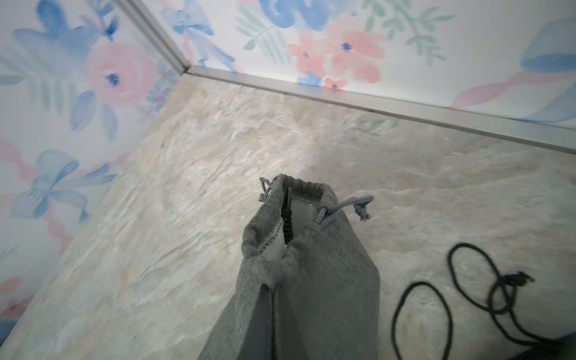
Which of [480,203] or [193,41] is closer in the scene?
[480,203]

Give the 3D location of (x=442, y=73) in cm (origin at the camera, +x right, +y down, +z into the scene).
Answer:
(17.8, -10.5, 21.4)

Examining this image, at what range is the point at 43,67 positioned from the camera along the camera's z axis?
1.218 feet

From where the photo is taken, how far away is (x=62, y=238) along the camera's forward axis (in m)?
0.464

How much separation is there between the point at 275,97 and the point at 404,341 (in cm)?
33.2

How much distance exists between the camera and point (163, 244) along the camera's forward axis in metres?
0.306

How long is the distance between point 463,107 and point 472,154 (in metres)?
0.054

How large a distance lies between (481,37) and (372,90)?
4.26 inches

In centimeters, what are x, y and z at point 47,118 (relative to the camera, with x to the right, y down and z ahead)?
(-44.8, -11.3, 39.7)

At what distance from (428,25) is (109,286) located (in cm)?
50.9

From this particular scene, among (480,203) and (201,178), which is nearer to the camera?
(480,203)

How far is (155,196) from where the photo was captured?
0.351 metres

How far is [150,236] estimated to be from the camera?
321 millimetres

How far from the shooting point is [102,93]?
44.7cm

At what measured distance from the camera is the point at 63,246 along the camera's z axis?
0.467m

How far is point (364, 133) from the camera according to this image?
0.860 ft

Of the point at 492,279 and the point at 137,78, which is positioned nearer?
the point at 492,279
